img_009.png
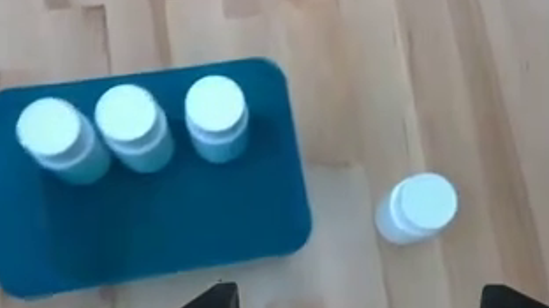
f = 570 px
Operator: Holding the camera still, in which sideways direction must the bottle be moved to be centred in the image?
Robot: Right.
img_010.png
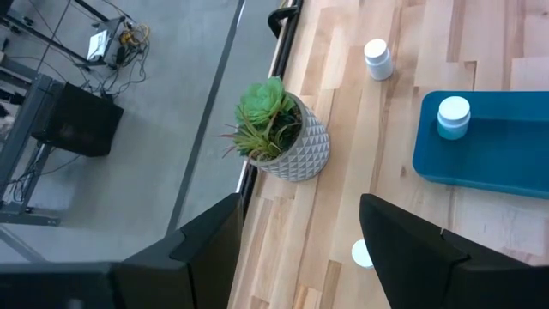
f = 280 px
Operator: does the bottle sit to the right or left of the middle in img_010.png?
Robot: Right.
